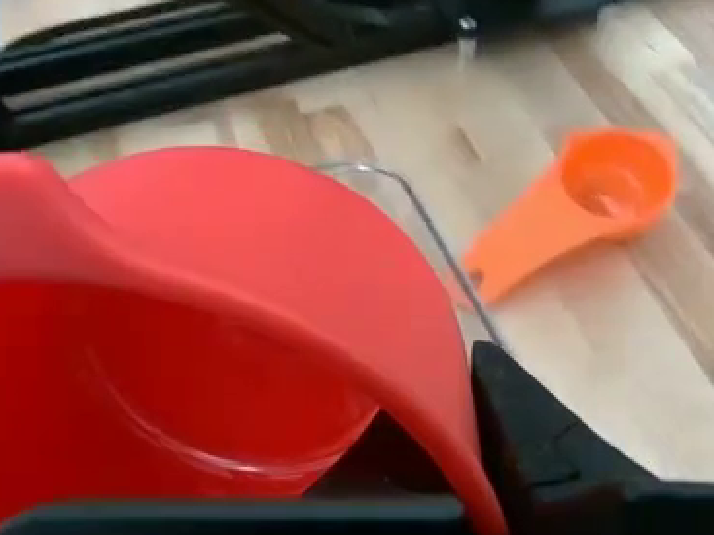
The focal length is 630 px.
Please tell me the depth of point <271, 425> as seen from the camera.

0.131 meters.

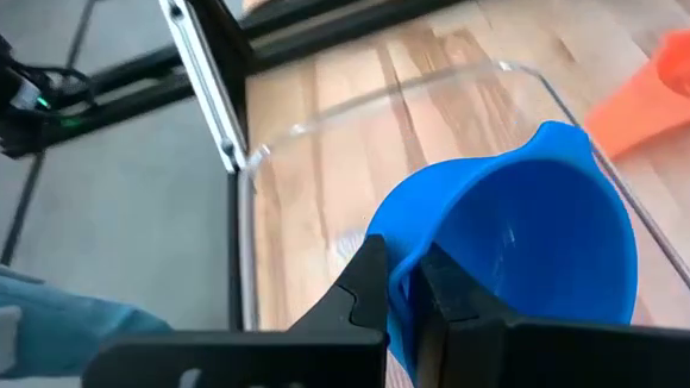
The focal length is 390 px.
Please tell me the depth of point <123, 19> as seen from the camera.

2.222 meters.

